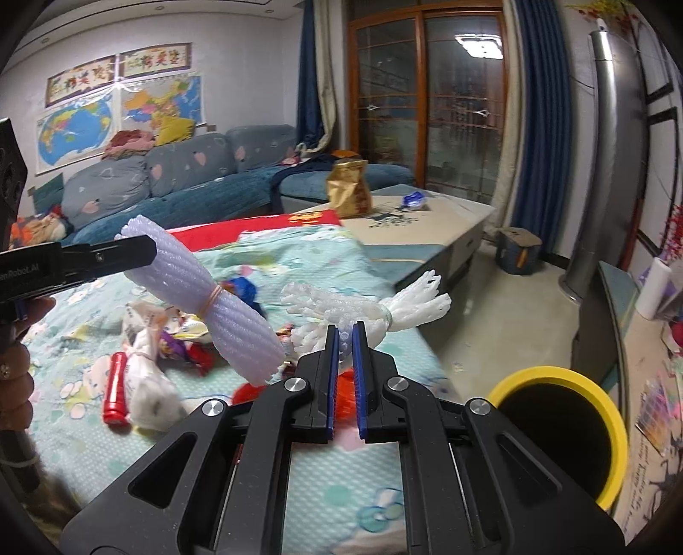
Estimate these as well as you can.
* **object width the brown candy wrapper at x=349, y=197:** 18.2cm.
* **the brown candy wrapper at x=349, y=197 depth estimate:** 106.0cm.
